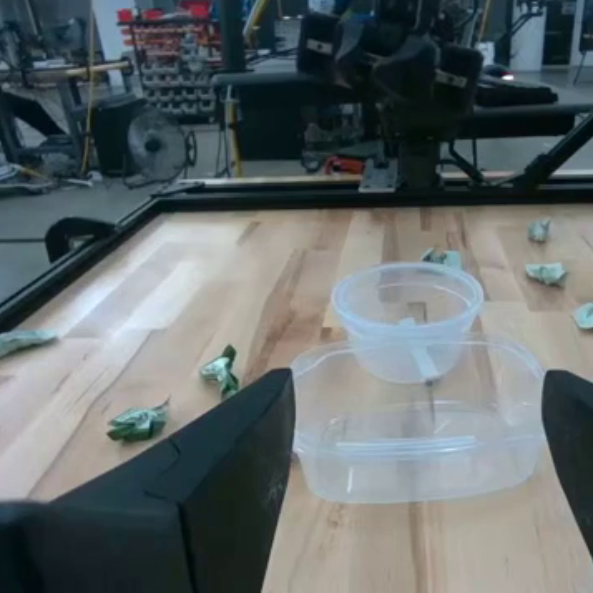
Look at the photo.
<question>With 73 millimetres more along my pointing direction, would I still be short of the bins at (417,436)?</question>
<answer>Yes</answer>
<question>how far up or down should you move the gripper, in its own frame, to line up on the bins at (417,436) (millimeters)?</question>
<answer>Down: 128 millimetres</answer>
